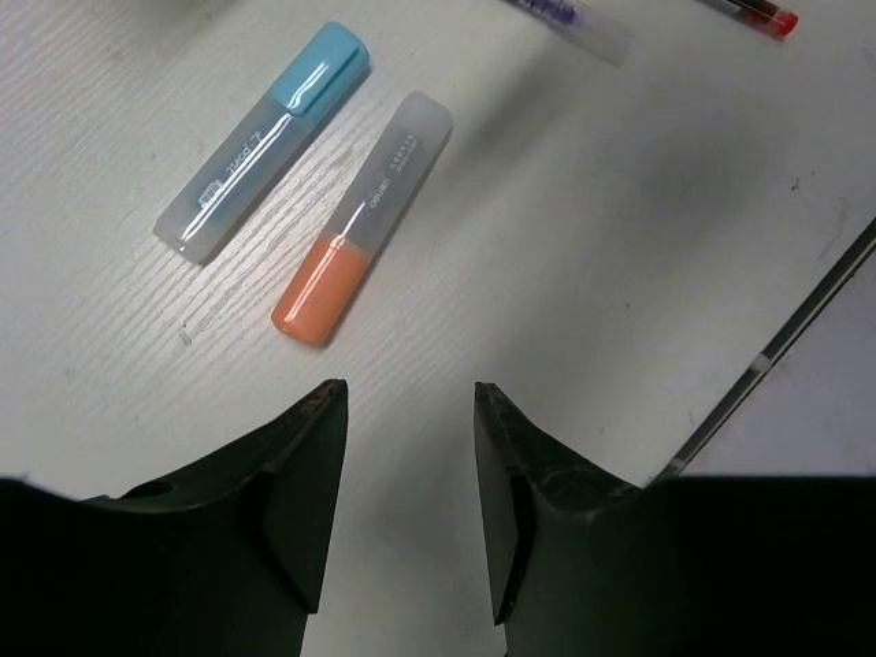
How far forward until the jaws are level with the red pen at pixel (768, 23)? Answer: around 8.0 inches
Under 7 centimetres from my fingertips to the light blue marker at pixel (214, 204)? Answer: nope
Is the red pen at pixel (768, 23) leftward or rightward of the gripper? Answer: right
